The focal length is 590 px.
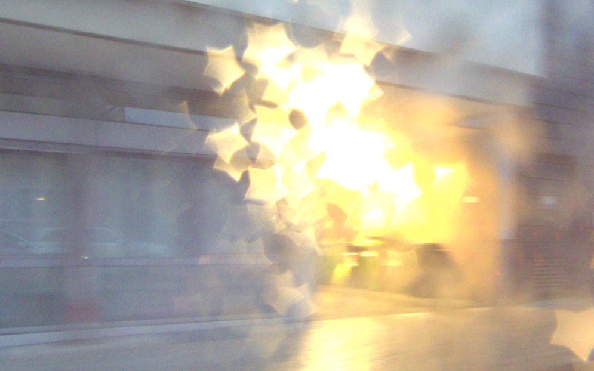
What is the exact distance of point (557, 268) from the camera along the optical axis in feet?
39.3

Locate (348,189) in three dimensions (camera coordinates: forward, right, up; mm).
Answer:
(14626, 1243, -94)

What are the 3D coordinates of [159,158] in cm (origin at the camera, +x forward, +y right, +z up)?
(786, -187, 35)

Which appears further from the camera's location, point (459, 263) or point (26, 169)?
point (459, 263)

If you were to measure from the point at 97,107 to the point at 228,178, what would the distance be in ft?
6.85

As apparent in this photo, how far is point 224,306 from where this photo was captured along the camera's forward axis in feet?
26.4

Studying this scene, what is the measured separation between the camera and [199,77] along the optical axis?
24.6 feet

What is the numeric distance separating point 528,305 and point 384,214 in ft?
12.1

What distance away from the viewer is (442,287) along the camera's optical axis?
11828mm

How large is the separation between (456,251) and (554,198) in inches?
89.5

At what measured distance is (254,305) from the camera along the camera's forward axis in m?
8.19

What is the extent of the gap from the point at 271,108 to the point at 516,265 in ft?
18.3

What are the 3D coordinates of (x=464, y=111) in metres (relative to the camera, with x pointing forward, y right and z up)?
(9.67, 2.66, 1.13)

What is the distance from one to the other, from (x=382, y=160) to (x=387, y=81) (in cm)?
602

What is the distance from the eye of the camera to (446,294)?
37.6ft

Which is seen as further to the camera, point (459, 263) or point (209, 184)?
point (459, 263)

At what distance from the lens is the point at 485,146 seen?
11179mm

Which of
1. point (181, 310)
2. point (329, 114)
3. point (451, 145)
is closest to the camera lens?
point (181, 310)

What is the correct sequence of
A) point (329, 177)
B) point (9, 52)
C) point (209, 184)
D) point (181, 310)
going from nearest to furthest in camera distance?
point (9, 52) → point (181, 310) → point (209, 184) → point (329, 177)

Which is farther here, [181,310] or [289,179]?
[289,179]

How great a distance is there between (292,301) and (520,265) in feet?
16.5

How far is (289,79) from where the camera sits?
25.1 ft

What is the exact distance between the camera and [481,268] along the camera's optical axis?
11.1 metres
